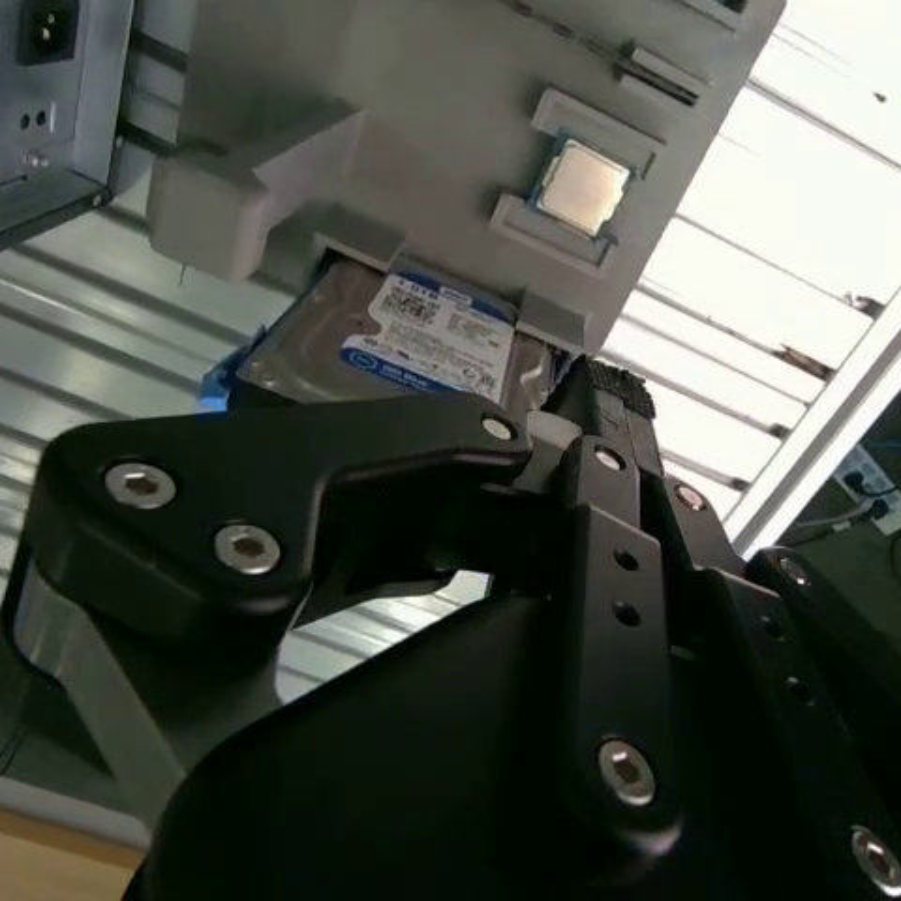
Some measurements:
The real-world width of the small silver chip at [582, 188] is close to 34 mm.
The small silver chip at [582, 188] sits 322 mm from the camera.
